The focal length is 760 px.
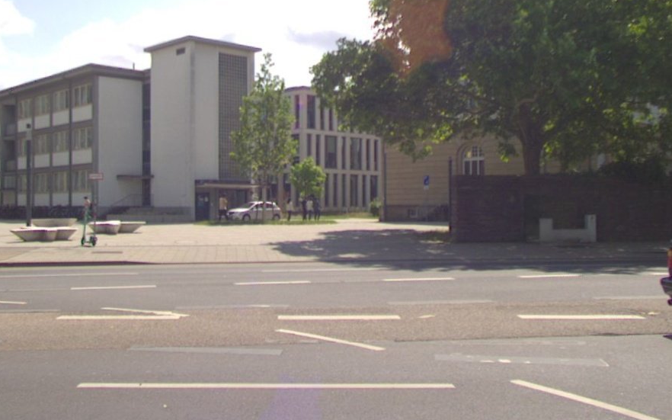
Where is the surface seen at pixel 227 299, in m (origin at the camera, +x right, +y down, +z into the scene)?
(-1.65, 1.32, 11.36)

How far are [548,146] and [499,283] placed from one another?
2258 cm

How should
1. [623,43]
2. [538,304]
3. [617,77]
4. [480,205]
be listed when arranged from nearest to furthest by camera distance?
[538,304], [623,43], [617,77], [480,205]

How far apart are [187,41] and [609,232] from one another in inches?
1345

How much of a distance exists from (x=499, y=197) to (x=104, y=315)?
65.2 feet

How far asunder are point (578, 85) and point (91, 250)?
15708 millimetres

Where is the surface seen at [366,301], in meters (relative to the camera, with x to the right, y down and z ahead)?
(0.42, 1.28, 11.03)

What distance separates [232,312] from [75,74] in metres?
50.7

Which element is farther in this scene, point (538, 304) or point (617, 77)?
point (617, 77)

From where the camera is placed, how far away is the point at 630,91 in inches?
913

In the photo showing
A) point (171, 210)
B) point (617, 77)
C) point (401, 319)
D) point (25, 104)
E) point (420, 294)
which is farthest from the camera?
point (25, 104)

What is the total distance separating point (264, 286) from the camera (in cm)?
1374

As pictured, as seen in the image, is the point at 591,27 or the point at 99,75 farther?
the point at 99,75

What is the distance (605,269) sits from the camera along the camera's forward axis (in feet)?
60.6

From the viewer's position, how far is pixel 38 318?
9072 millimetres

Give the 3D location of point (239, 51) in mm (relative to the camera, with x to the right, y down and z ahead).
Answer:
(-7250, -11525, 56164)

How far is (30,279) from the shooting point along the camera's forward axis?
52.0 feet

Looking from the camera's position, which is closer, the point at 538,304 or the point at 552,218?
the point at 538,304

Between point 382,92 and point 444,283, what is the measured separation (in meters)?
21.3

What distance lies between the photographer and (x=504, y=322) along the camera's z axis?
911 centimetres

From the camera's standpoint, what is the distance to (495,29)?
24.5 m

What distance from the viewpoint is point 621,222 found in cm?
2849

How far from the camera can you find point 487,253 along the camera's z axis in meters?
24.4
